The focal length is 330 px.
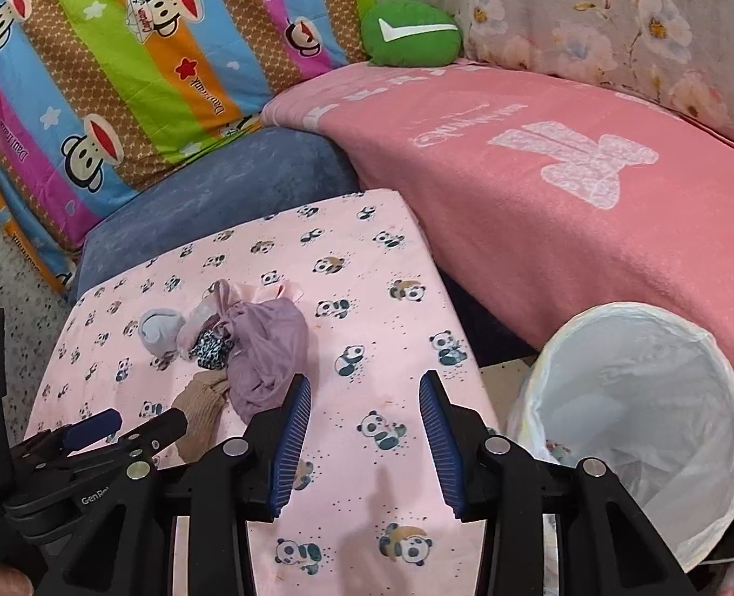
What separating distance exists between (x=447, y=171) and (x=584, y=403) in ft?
1.16

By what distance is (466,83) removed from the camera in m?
0.69

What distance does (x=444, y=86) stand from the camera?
689mm

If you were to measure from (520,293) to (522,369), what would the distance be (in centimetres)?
14.3

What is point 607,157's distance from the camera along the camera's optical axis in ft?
1.19

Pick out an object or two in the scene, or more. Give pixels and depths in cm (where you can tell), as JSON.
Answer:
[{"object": "white-lined trash bin", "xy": [633, 426], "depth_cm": 29.6}, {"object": "striped monkey-print pillow", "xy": [120, 65]}, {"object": "green round cushion", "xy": [411, 35], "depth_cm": 86.9}, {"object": "table", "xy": [390, 507], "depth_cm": 19.6}, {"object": "pink blanket", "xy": [579, 210], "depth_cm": 30.3}]

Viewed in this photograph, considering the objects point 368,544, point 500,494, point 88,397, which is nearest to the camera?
point 500,494

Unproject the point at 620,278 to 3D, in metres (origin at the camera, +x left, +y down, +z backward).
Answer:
(-0.261, -0.022, -0.272)

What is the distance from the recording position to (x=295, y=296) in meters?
0.35

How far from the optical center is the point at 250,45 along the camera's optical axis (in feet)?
2.42

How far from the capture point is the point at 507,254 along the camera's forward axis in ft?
1.35

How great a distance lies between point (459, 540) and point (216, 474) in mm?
182

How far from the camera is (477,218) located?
16.92 inches

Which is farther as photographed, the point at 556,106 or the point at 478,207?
the point at 556,106

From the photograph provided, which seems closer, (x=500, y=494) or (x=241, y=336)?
(x=500, y=494)

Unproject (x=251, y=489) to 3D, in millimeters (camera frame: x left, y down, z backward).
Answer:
(28, 46, -67)

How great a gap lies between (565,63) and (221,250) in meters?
1.01

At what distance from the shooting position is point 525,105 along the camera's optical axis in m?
0.54
